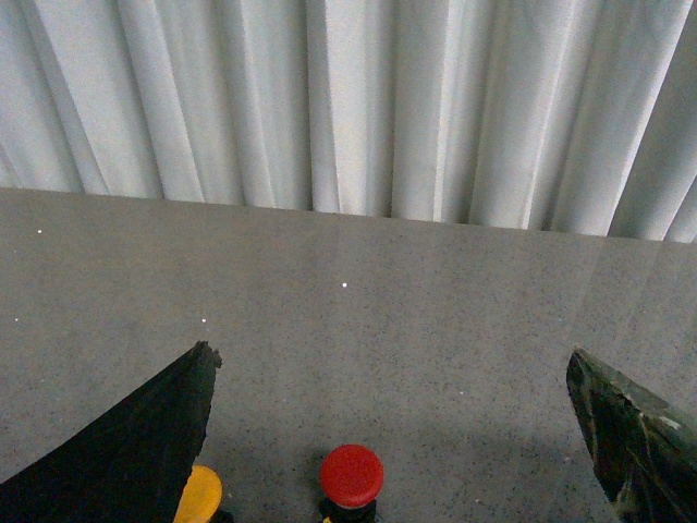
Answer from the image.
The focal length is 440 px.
Operator: In pixel coordinates, is x of the red button at pixel (351, 475) minus x of the yellow button at pixel (202, 494) negative or positive?
A. positive
B. negative
Robot: A. positive
Operator: Which side of the red button at pixel (351, 475) is the inner side, facing the yellow button at pixel (202, 494), in the image, left or right?
A. right
B. left
Robot: B. left
